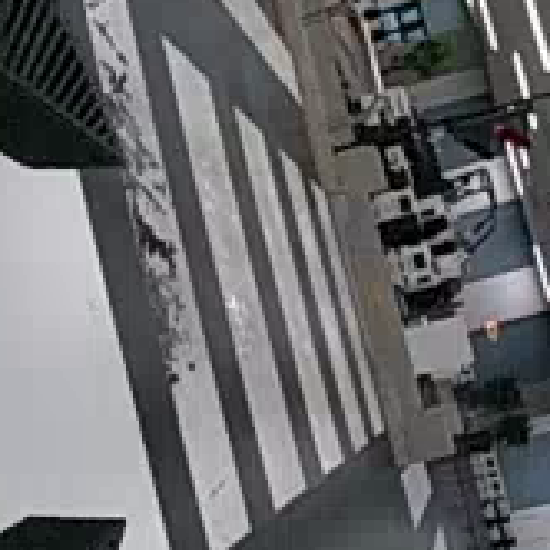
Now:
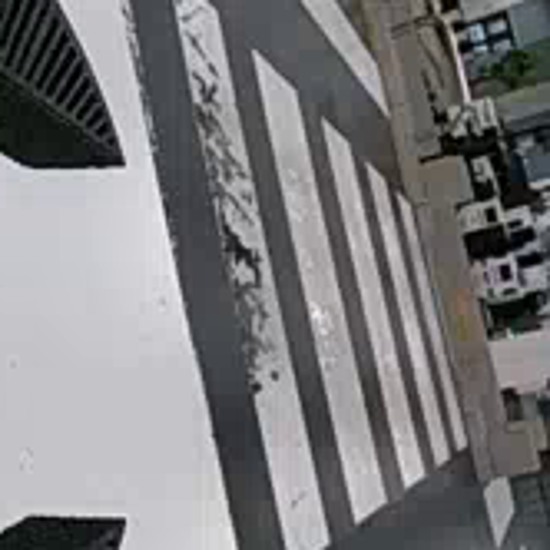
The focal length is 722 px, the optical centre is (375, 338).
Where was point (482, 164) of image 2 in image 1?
[395, 153]
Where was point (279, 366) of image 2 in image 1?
[196, 357]
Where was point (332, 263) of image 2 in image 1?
[248, 253]
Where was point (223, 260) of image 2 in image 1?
[138, 251]
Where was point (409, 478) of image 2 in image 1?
[327, 465]
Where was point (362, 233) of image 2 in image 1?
[277, 223]
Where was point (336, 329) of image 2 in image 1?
[252, 319]
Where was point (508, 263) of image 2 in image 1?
[422, 252]
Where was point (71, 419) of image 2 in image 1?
[13, 417]
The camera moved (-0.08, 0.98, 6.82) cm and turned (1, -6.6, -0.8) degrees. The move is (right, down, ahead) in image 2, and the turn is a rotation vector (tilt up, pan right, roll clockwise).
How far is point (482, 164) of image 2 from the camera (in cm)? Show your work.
In image 1: (395, 153)
Lens distortion: small
With the camera's turn undone = (395, 153) rotated by (-1, 6.6, 0.8) degrees = (481, 165)
Disparity in x = 481 - 482 = -1 px, too small to triangulate
Depth by eye ≈ 908.7 cm
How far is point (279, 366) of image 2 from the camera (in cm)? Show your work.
In image 1: (196, 357)
Lens distortion: small
With the camera's turn undone = (196, 357) rotated by (-1, 6.6, 0.8) degrees = (282, 367)
Disparity in x = 282 - 279 = 3 px, too small to triangulate
Depth by eye ≈ 277.1 cm
